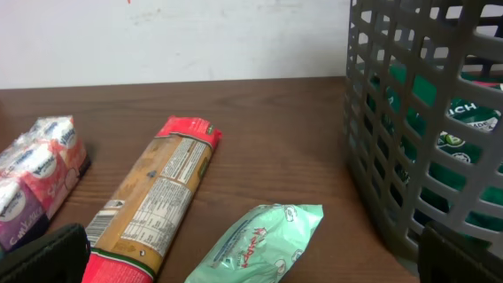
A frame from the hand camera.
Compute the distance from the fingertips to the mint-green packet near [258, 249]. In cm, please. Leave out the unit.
14.2
